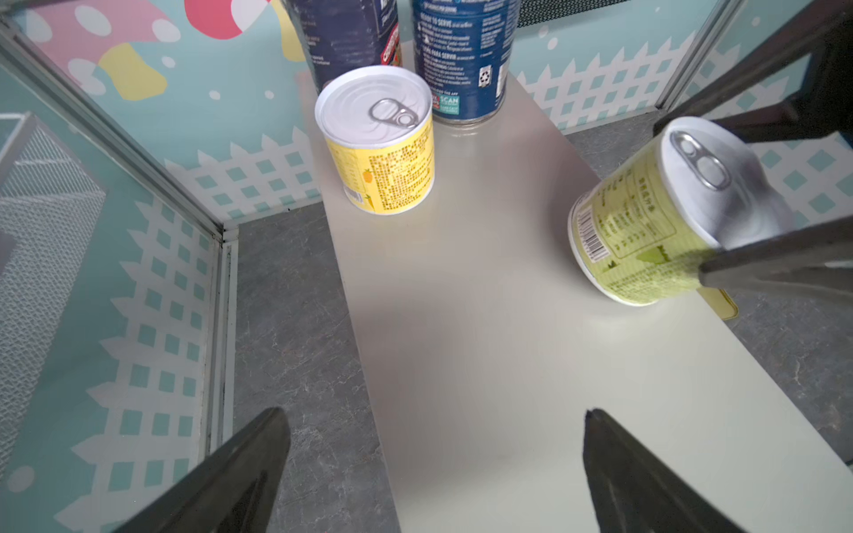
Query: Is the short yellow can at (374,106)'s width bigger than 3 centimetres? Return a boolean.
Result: True
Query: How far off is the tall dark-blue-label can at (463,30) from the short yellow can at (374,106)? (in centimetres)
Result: 8.0 centimetres.
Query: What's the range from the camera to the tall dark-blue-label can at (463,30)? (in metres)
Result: 0.204 metres.
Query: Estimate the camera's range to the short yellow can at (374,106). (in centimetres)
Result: 19.2 centimetres.
